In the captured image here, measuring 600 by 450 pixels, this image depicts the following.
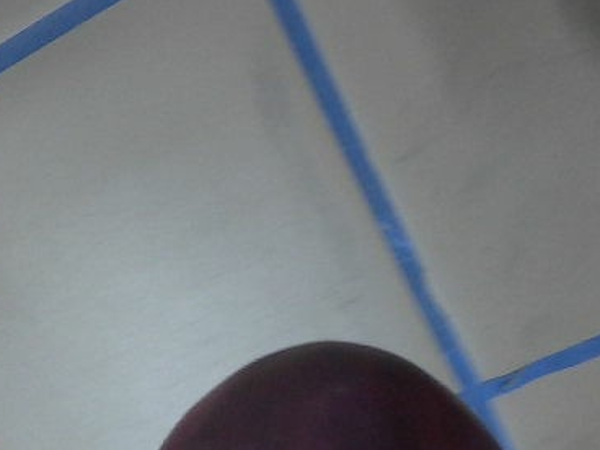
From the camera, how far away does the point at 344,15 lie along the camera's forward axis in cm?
31.0

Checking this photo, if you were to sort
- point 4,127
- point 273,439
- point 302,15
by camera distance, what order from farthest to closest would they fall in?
point 4,127 > point 302,15 > point 273,439

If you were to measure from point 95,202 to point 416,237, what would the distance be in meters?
0.145

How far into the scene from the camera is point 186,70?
320 millimetres

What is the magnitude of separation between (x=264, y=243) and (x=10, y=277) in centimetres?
12.3

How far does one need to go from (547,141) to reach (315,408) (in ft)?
0.719

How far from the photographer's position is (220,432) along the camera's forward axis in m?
0.139

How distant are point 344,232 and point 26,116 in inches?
5.85

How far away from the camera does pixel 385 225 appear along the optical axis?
33.6cm

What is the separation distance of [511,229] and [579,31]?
0.084m

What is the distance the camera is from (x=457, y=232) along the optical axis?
0.335 m

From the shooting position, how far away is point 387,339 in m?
0.352

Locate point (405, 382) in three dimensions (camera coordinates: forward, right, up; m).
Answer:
(0.148, 0.021, -0.031)

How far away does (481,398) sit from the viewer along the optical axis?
35.9cm

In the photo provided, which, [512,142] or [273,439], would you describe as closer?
[273,439]

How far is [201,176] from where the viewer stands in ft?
1.095

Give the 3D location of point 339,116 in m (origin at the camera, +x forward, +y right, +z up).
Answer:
(0.322, 0.017, 0.045)

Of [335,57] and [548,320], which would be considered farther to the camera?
[548,320]

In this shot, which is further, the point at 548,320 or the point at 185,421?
the point at 548,320

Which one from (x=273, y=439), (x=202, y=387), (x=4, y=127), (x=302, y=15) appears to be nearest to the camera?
(x=273, y=439)

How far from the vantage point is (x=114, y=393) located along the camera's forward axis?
37.0cm

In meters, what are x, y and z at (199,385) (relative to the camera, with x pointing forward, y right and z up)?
(0.365, -0.049, -0.078)

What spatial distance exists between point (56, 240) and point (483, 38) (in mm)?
206
